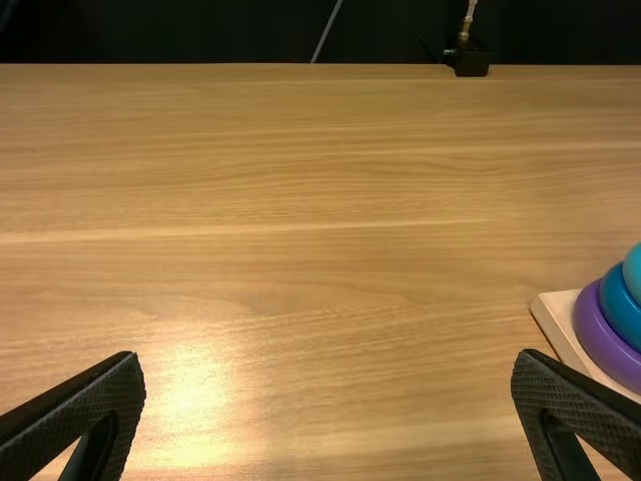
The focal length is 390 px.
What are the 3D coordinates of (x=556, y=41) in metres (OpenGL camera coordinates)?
(0.359, 0.304, -0.598)

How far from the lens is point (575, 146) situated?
422mm

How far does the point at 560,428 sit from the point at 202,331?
0.210 m

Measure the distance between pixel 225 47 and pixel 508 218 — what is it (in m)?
0.458

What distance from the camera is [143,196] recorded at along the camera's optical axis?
1.090 feet

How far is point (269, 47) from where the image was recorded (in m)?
0.568

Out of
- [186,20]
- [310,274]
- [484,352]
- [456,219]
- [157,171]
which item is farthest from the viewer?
[186,20]

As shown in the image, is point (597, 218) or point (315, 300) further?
point (597, 218)

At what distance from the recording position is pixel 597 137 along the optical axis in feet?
1.442

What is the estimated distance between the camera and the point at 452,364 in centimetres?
23.0

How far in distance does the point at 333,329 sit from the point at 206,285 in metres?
0.092

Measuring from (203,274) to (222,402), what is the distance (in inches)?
3.73

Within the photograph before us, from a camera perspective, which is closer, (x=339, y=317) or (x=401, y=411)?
(x=401, y=411)

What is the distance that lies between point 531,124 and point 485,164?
0.401 ft

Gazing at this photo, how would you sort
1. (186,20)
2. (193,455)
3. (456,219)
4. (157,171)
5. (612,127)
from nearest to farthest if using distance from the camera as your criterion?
(193,455)
(456,219)
(157,171)
(612,127)
(186,20)

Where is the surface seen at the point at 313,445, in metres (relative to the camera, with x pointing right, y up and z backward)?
(-0.005, -0.104, -0.195)

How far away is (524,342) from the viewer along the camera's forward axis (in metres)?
0.243

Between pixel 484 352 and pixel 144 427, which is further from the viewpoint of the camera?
pixel 484 352

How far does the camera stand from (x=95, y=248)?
28.7cm

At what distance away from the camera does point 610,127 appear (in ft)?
1.507

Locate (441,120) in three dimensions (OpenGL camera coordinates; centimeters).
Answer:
(13.6, 13.7, -45.4)

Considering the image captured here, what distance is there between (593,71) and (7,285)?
762 mm

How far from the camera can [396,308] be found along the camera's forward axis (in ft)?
0.849
